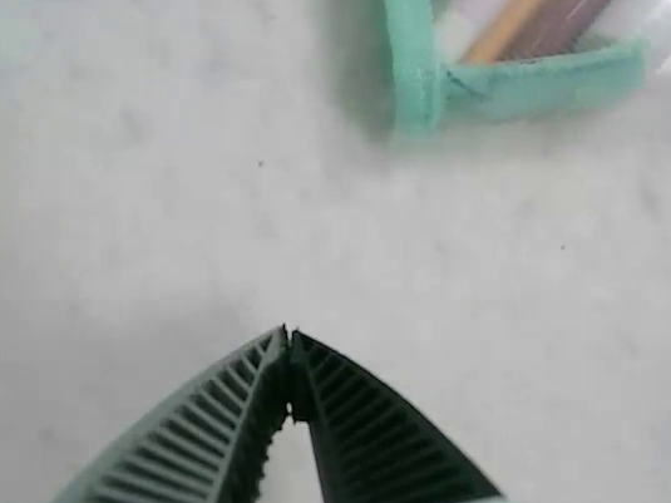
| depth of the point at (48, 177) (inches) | 6.3 |
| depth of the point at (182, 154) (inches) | 6.4 |
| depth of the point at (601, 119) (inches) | 6.4 |
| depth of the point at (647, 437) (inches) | 6.0 |
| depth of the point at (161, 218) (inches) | 6.3 |
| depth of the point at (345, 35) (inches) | 6.6 |
